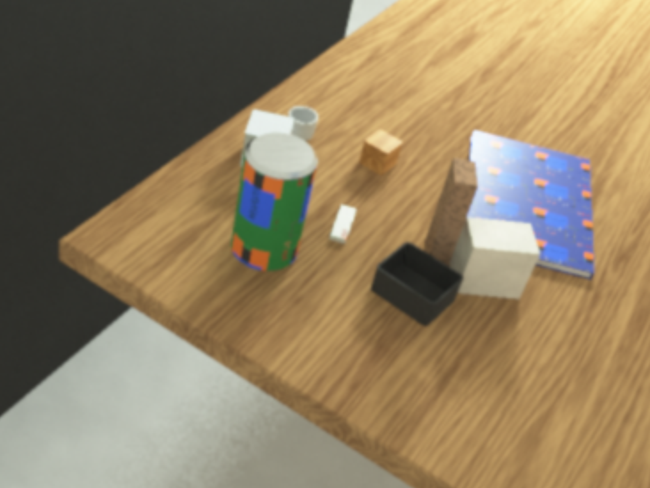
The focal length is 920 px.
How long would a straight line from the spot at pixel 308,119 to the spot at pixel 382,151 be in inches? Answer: 4.2
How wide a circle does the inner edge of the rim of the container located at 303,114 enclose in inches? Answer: 1.2
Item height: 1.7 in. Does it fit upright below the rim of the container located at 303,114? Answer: No
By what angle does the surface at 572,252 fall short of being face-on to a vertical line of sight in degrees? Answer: 0
